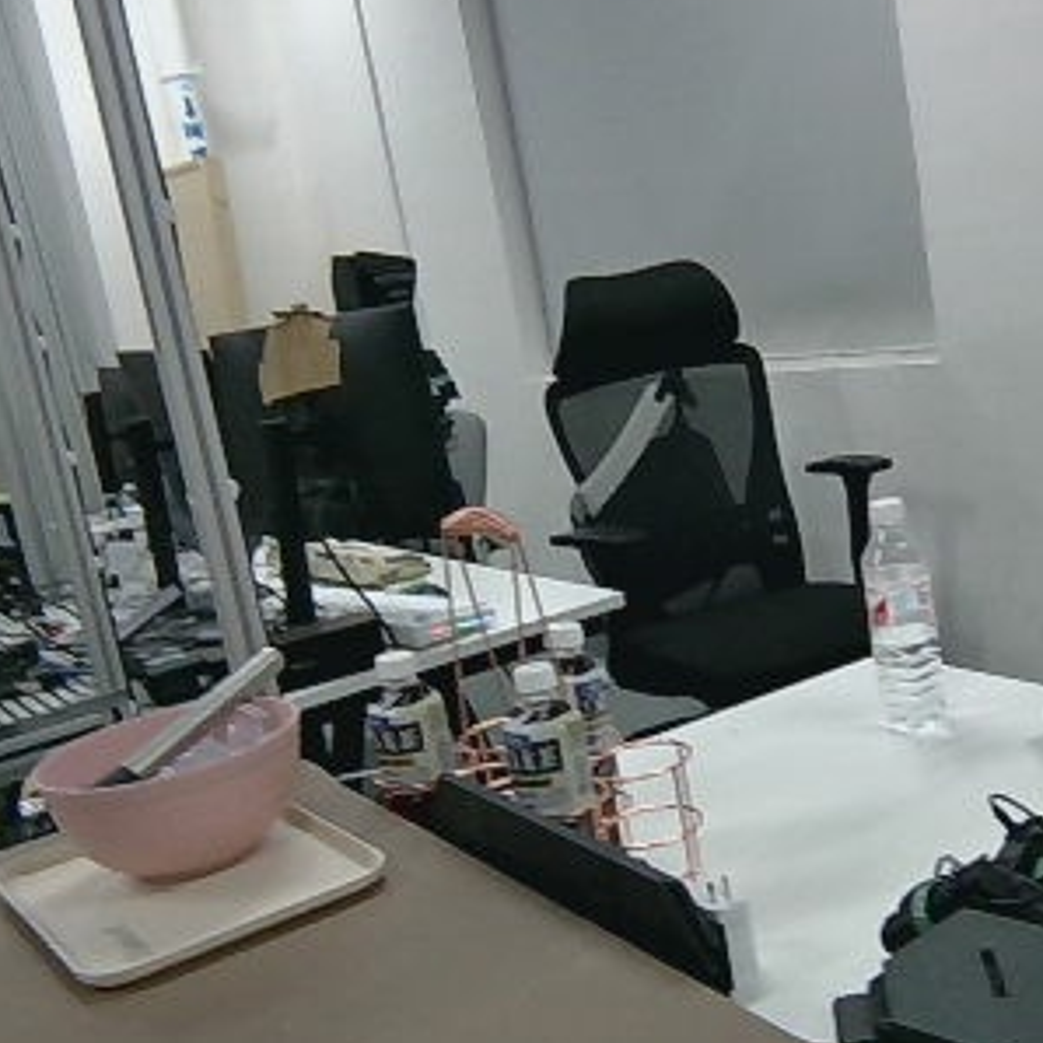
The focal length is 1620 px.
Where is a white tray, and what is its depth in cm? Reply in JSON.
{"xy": [117, 929], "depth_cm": 114.0}
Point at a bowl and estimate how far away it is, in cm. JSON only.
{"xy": [187, 824], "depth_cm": 117.4}
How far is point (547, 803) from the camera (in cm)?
120.1
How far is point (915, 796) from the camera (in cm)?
141.4
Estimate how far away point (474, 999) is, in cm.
95.1
